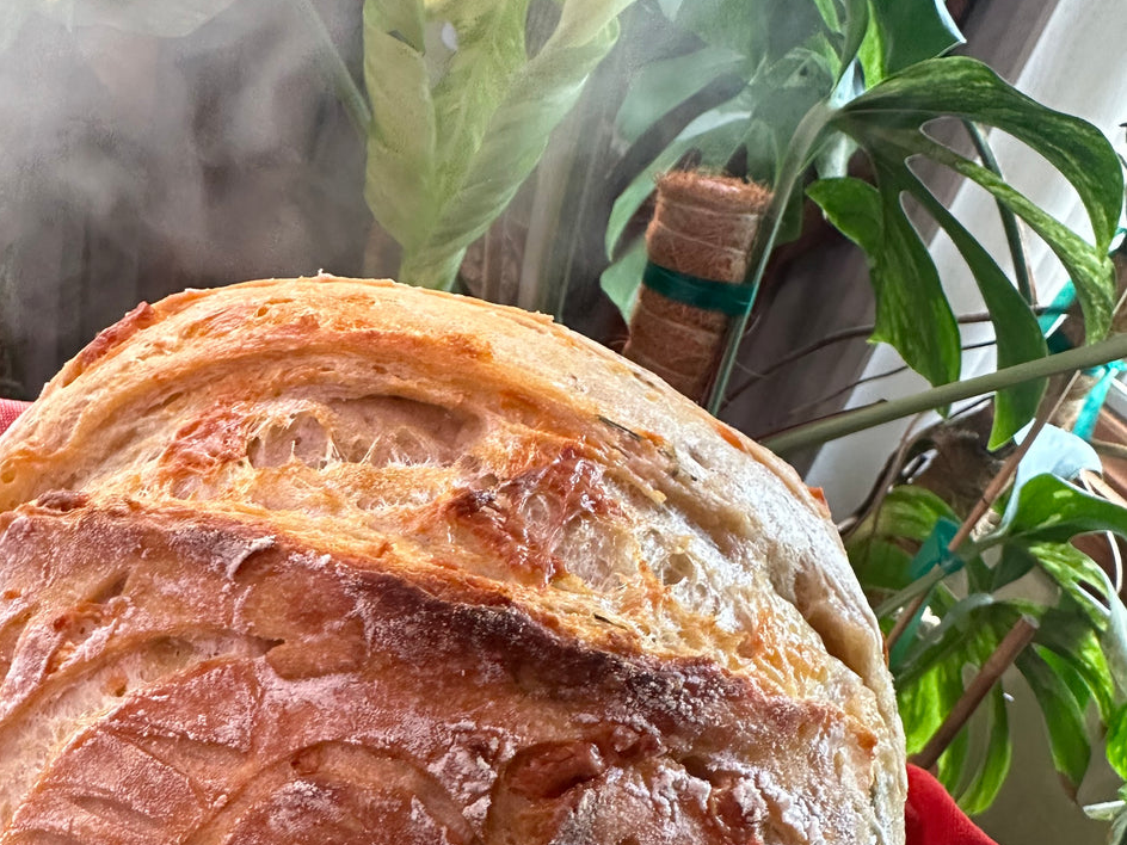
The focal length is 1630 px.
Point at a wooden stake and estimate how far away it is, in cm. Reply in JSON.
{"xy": [979, 688], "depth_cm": 66.9}
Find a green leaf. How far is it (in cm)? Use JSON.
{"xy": [1003, 319], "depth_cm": 58.1}
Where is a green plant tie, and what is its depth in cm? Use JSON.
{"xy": [923, 567], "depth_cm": 68.8}
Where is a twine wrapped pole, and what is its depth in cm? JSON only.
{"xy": [695, 277], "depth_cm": 64.0}
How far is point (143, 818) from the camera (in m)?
0.368
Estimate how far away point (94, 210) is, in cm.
64.1
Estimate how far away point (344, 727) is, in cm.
36.5
